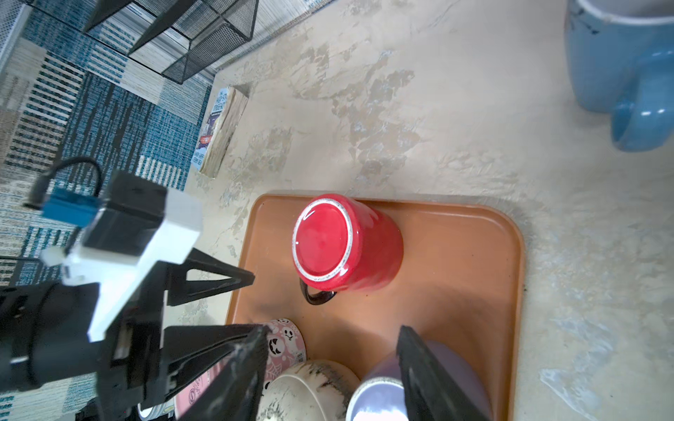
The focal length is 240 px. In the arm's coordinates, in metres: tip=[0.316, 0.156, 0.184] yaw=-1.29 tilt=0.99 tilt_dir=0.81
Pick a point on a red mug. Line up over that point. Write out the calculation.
Red mug: at (347, 239)
Spot straight below the gripper: (439, 315)
Error right in the image: about -0.041 m
Error up in the image: about 0.058 m
Image right, in the arm's axes = (cos(yaw), sin(yaw)) = (cos(-1.29), sin(-1.29)) = (0.277, -0.961)
Image up, in the arm's axes = (-sin(yaw), cos(yaw)) = (0.961, 0.277)
Move = error right * image right + error up * image up = -0.041 * (0.277, -0.961) + 0.058 * (0.961, 0.277) = (0.044, 0.055) m
Goal = tip + move = (0.316, 0.156) + (0.044, 0.055) = (0.360, 0.211) m
Distance to move = sqrt(0.044^2 + 0.055^2) = 0.070 m
Lined up to begin with (within 0.02 m)? 0.070 >= 0.02, so no
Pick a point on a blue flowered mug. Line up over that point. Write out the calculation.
Blue flowered mug: at (600, 59)
Spot straight below the gripper: (439, 315)
Error right in the image: about 0.125 m
Error up in the image: about 0.133 m
Image right, in the arm's axes = (cos(yaw), sin(yaw)) = (cos(-1.29), sin(-1.29)) = (0.277, -0.961)
Image up, in the arm's axes = (-sin(yaw), cos(yaw)) = (0.961, 0.277)
Move = error right * image right + error up * image up = 0.125 * (0.277, -0.961) + 0.133 * (0.961, 0.277) = (0.162, -0.083) m
Goal = tip + move = (0.316, 0.156) + (0.162, -0.083) = (0.478, 0.073) m
Distance to move = sqrt(0.162^2 + (-0.083)^2) = 0.182 m
Lined up to begin with (within 0.02 m)? 0.182 >= 0.02, so no
